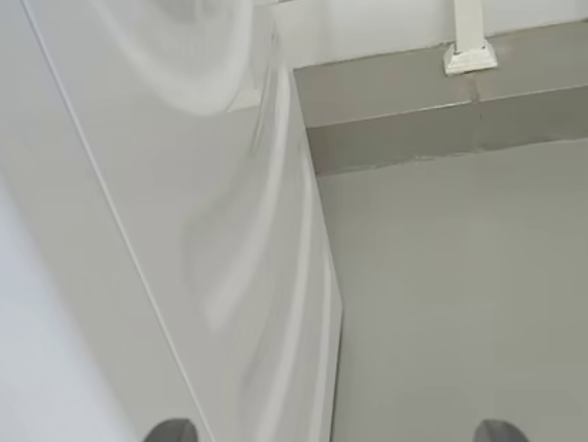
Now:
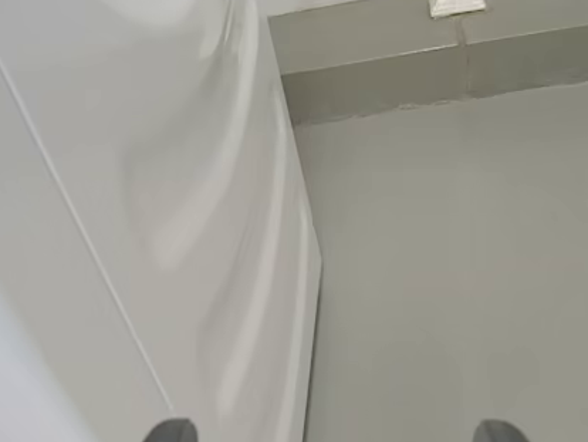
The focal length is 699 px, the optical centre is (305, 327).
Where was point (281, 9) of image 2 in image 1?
[304, 62]
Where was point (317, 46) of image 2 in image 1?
[338, 100]
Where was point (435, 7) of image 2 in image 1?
[449, 65]
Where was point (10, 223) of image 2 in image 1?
[101, 298]
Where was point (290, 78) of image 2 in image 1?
[313, 132]
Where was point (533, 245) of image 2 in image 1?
[545, 293]
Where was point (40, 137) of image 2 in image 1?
[123, 222]
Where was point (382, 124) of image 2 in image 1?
[400, 174]
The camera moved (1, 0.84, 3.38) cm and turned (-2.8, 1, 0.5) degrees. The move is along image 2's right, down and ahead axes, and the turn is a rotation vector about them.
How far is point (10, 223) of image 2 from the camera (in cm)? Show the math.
Same point in image 1: (101, 298)
Lens distortion: small
Without the rotation = (101, 298) rotated by (2.8, -1, -0.5) degrees = (87, 265)
Disparity in x = 87 - 10 = 77 px
Pixels from centre = 87 - 305 = -218 px
Depth = (focal length * move right - pixels from centre * move ahead) / disparity = (699 * 1 - (-218) * 3.38) / 77 = (699 - (-736.84)) / 77 = 1435.84 / 77 = 18.6 cm
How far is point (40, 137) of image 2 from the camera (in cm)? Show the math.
Same point in image 1: (123, 222)
Lens distortion: small
Without the rotation = (123, 222) rotated by (2.8, -1, -0.5) degrees = (107, 188)
Disparity in x = 107 - 40 = 67 px
Pixels from centre = 107 - 305 = -198 px
Depth = (focal length * move right - pixels from centre * move ahead) / disparity = (699 * 1 - (-198) * 3.38) / 67 = (699 - (-669.24)) / 67 = 1368.24 / 67 = 20.4 cm
